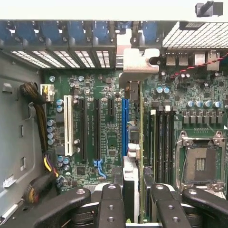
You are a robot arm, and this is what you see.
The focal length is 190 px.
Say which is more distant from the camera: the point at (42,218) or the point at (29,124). the point at (29,124)
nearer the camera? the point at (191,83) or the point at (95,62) the point at (95,62)
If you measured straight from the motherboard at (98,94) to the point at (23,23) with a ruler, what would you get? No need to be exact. 14 cm
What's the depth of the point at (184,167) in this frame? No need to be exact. 28 cm
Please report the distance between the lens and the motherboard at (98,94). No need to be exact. 28 cm
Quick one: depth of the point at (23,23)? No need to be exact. 15 cm
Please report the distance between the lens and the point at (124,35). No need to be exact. 17 cm
